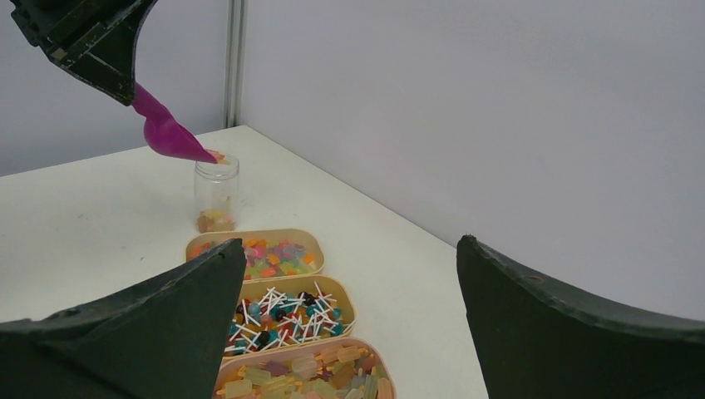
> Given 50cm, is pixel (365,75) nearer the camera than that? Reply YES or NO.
NO
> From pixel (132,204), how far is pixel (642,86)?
76.7cm
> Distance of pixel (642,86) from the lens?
46.4cm
